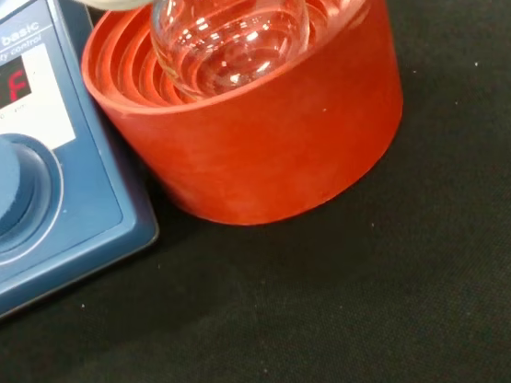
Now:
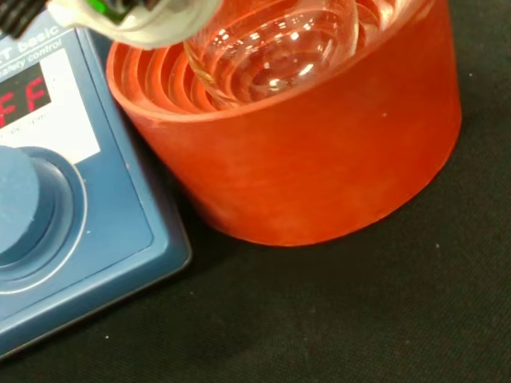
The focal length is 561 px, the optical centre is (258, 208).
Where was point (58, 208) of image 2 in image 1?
[37, 189]
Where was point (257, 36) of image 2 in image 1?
[217, 36]
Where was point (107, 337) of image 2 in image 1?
[83, 306]
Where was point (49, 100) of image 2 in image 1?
[29, 91]
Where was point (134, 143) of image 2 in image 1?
[106, 131]
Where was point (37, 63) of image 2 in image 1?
[19, 56]
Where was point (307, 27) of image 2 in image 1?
[265, 26]
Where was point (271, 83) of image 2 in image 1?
[232, 78]
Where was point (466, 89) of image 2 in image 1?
[409, 85]
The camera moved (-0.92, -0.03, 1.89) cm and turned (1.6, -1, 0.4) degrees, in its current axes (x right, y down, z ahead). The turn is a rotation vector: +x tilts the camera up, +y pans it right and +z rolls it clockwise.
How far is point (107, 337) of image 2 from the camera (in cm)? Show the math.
Match in image 1: (83, 306)
Lens distortion: small
Corrected for the turn = (83, 306) rotated by (-1.6, 1, -0.4) degrees = (94, 323)
Shift in y = 323 - 337 = -14 px
Pixels from centre = 323 - 208 = 115 px
Depth = (focal length * move down - pixels from centre * move ahead) / shift = (561 * (-0.03) - 115 * 1.89) / (-14) = (-16.83 - 217.35) / (-14) = -234.18 / (-14) = 16.7 cm
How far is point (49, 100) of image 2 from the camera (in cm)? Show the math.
Match in image 1: (29, 91)
Lens distortion: small
Corrected for the turn = (29, 91) rotated by (-1.6, 1, -0.4) degrees = (41, 110)
Shift in y = 110 - 100 = 10 px
Pixels from centre = 110 - 208 = -98 px
Depth = (focal length * move down - pixels from centre * move ahead) / shift = (561 * (-0.03) - (-98) * 1.89) / 10 = (-16.83 - (-185.22)) / 10 = 168.39 / 10 = 16.8 cm
